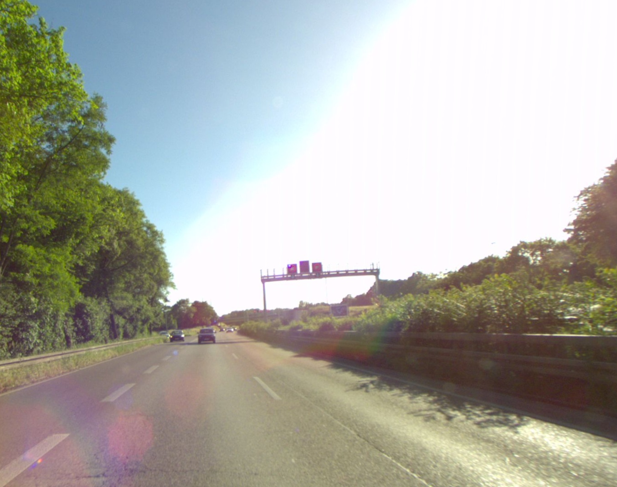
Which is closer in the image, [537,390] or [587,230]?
[537,390]

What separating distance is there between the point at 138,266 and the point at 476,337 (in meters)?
30.1

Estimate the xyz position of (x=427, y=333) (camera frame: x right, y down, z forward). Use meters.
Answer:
(3.39, 2.80, 13.55)

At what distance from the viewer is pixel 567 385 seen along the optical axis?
8155 mm

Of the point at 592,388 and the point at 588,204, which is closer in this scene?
the point at 592,388

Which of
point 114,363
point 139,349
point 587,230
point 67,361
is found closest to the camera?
point 67,361

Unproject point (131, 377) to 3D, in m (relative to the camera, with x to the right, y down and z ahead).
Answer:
(-6.19, 4.57, 13.14)

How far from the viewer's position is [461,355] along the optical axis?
1234cm

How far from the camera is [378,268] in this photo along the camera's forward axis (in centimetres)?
6182

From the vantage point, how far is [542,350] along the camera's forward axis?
9.14 m

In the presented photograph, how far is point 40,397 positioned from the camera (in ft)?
29.1

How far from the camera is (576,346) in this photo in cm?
844

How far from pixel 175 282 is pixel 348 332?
45926 millimetres

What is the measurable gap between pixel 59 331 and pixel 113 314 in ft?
44.3

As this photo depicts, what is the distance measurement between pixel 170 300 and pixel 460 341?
2356 inches

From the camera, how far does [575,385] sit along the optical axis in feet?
26.4

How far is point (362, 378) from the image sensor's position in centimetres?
1240

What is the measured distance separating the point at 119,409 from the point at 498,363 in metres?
8.15

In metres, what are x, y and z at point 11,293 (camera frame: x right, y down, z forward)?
(-12.93, 1.86, 15.60)

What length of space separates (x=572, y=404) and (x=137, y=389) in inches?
371

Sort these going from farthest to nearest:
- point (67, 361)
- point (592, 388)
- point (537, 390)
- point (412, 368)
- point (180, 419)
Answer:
point (67, 361) > point (412, 368) > point (537, 390) > point (592, 388) > point (180, 419)

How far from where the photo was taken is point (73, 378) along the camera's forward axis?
502 inches

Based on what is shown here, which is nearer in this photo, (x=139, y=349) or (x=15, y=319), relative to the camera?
(x=15, y=319)
